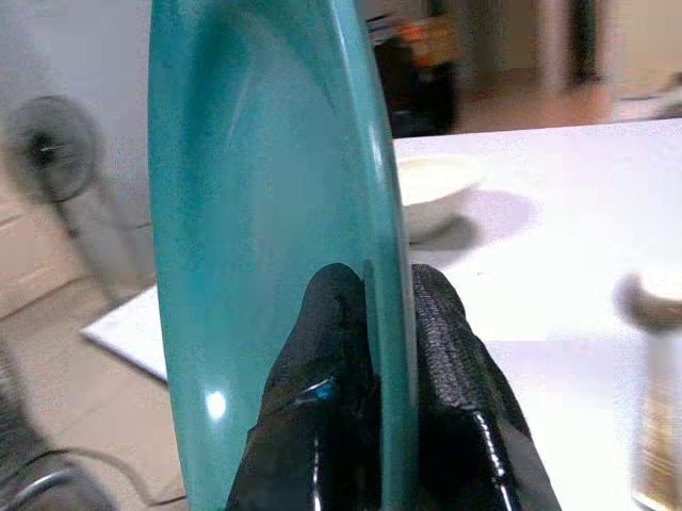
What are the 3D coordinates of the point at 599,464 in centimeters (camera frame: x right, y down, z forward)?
(13.8, 11.5, 23.1)

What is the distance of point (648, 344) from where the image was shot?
0.948 feet

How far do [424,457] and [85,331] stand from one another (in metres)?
0.54

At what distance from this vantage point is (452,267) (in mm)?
427

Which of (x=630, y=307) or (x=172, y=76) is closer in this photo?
(x=172, y=76)

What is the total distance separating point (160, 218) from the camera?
19.8 cm

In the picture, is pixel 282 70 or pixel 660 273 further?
pixel 660 273

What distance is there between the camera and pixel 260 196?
0.479ft

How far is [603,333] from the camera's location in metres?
0.31

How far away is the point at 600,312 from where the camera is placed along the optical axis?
328 mm

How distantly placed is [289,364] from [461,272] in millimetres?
372

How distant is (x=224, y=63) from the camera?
0.464 feet

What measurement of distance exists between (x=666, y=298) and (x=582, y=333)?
59 mm

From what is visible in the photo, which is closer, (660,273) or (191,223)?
(191,223)

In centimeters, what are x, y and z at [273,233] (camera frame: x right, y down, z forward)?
(-2.2, -0.5, 14.3)

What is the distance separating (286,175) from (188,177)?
7.7 centimetres

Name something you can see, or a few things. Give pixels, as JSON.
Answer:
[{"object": "white bowl", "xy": [433, 186]}]

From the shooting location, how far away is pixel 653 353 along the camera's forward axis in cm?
28.0
